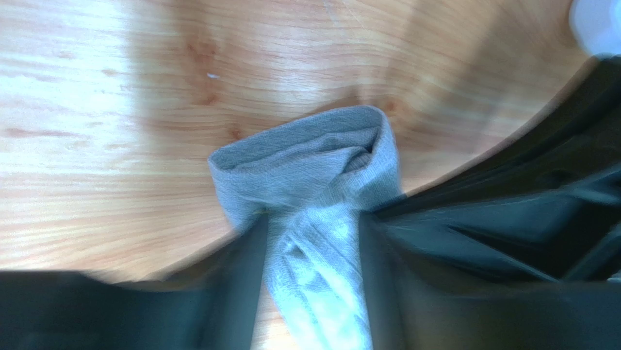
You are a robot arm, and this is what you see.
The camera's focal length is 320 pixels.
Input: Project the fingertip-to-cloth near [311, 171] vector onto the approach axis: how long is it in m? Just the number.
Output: 0.008
